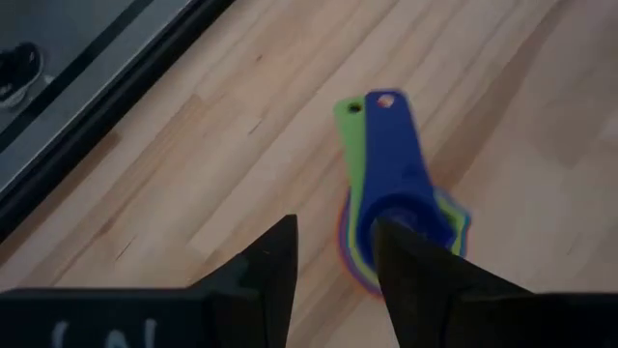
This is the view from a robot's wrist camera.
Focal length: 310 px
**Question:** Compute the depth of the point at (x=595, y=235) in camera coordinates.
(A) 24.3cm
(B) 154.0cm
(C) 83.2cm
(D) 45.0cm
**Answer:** (A)

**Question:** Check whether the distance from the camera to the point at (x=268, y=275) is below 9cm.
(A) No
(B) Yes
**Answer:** (B)

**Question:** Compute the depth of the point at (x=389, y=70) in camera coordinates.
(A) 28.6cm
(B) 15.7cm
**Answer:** (A)

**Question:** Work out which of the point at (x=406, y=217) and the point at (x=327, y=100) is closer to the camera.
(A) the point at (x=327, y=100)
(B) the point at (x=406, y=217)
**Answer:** (B)

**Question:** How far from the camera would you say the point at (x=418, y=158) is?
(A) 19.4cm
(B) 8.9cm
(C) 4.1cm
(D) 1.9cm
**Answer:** (A)

